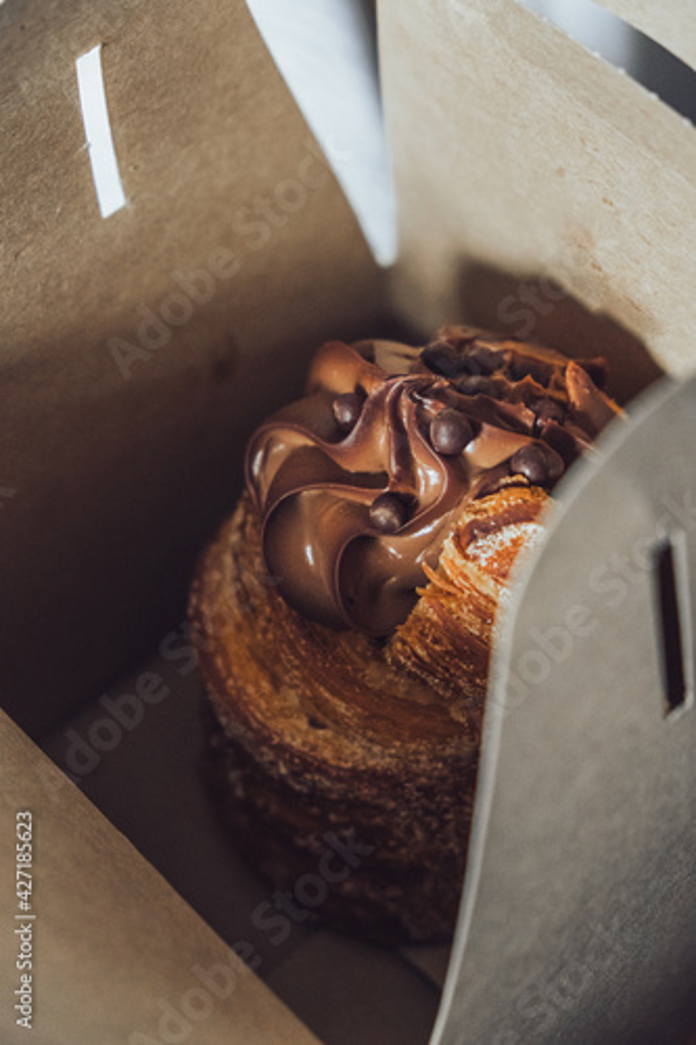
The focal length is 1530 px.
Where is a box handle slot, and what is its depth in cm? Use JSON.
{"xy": [674, 621], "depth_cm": 18.8}
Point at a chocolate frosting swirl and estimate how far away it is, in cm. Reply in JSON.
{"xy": [406, 460], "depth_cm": 26.0}
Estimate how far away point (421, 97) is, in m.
0.279
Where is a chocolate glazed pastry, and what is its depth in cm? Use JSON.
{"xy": [379, 615], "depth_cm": 26.3}
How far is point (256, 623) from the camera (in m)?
0.279
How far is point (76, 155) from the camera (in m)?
0.245
